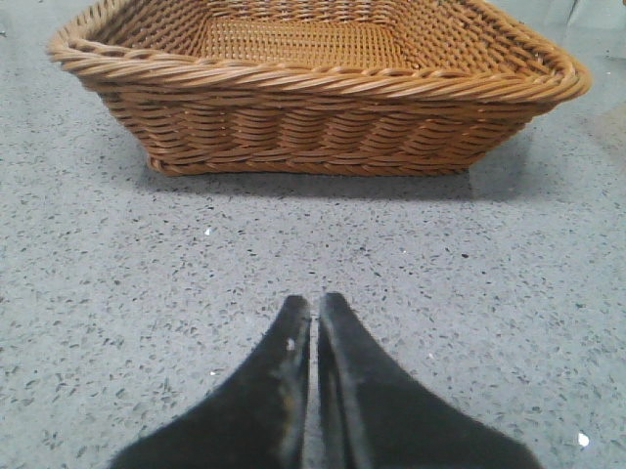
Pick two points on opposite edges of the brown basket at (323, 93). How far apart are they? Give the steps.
True size ~ 21.4 cm
Opposite edges: (86, 87), (589, 87)
Size in pixels = 589 - 86 = 503 px
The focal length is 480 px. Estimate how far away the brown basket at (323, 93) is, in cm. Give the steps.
Distance from the camera = focal length * true size / size in pixels = 480 * 21.4 / 503 = 20.4 cm
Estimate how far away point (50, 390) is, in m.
0.15
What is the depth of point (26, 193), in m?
0.23
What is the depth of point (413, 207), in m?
0.24
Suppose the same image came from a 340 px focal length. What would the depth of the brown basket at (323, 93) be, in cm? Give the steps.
Distance from the camera = focal length * true size / size in pixels = 340 * 21.4 / 503 = 14.5 cm
